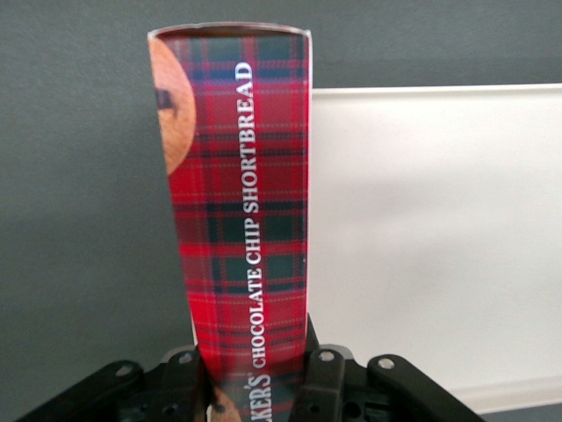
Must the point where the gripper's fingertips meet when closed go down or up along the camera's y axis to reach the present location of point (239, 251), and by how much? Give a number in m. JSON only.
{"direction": "up", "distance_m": 0.041}

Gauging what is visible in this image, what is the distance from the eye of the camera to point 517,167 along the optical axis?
0.261m

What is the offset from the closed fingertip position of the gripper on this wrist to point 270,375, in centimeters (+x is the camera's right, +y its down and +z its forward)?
(0.7, 0.3, -4.5)

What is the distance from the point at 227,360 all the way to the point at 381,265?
0.180 meters

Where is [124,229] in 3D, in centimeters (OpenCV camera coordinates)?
(-11.2, 0.9, 23.9)

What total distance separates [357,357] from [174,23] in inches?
11.11

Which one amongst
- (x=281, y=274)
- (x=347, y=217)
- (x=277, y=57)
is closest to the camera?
(x=277, y=57)

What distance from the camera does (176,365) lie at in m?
0.113

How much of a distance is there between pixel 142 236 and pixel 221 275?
15.8 cm

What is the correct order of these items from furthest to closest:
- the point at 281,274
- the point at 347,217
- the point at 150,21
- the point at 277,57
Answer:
the point at 347,217 > the point at 150,21 > the point at 281,274 > the point at 277,57

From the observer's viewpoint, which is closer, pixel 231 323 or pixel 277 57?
pixel 277 57

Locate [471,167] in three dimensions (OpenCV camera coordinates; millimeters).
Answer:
(143, -36, 257)

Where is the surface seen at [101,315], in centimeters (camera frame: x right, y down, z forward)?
(-13.5, 7.4, 25.0)

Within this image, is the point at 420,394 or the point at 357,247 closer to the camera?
the point at 420,394

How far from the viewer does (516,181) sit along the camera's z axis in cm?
26.4

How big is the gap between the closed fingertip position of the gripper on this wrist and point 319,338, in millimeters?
130

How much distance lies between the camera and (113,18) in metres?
0.201

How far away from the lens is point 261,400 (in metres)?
0.121

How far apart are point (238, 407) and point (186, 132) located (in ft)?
0.315

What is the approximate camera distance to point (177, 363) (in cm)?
11.3

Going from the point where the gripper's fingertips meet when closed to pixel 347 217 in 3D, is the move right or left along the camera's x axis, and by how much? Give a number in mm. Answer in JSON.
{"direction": "right", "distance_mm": 60}

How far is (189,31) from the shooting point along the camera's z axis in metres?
0.082

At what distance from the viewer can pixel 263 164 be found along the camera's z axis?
96 millimetres

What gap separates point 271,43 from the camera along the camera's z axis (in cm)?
8.4

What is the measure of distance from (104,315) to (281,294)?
19.9 centimetres

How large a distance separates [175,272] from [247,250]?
0.164 meters

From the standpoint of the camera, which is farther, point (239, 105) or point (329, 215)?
point (329, 215)
